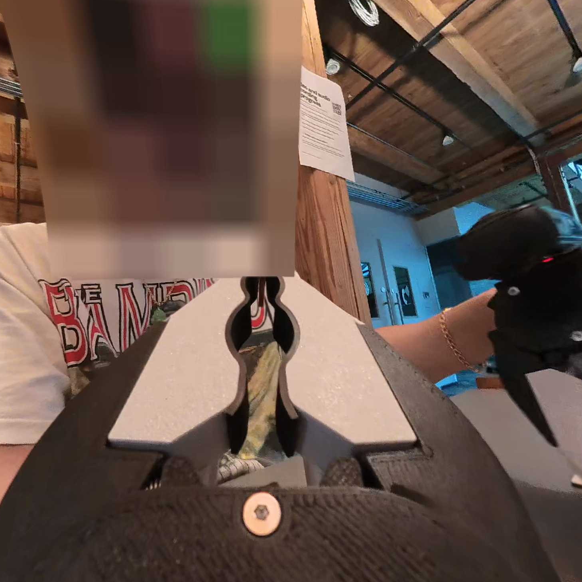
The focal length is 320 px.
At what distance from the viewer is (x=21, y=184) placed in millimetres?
3542

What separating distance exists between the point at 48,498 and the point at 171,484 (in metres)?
0.021

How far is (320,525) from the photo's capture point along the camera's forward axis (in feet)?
0.161

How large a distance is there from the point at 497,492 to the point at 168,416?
0.206 feet

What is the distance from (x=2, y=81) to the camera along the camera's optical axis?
6.913 ft

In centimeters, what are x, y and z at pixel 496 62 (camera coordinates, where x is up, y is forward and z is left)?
(226.6, 341.5, -197.5)

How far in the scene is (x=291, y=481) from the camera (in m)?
0.340

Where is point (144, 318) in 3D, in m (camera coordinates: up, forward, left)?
(-0.033, 0.359, 0.177)

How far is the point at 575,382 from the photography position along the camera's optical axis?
0.647 ft

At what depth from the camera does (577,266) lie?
0.682 ft

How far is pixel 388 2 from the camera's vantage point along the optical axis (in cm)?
230.3

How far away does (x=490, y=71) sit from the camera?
10.927 ft

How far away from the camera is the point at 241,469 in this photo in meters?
0.373

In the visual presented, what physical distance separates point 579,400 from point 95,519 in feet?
0.783

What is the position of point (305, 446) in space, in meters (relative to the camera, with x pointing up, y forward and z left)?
(-0.035, 0.072, -0.002)

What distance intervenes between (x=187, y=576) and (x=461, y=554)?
0.126 feet
